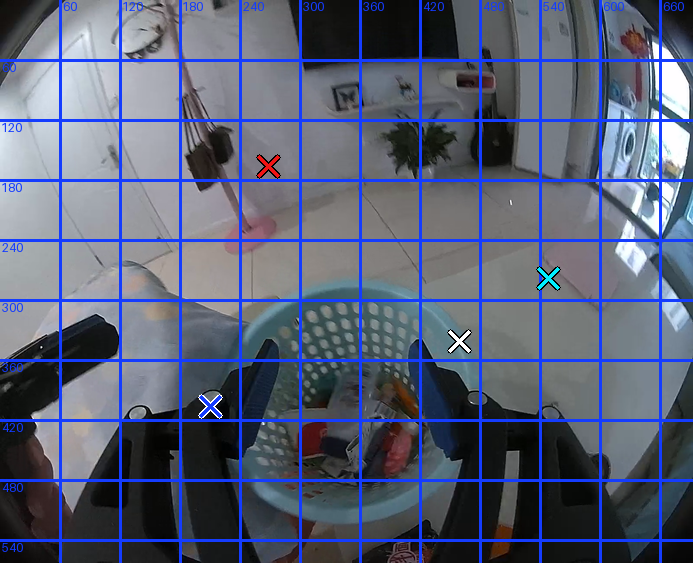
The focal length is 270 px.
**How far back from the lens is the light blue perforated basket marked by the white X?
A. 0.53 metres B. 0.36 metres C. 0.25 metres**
C

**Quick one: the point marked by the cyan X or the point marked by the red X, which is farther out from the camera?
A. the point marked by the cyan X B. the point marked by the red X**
B

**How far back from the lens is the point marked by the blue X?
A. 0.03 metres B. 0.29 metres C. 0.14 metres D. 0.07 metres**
D

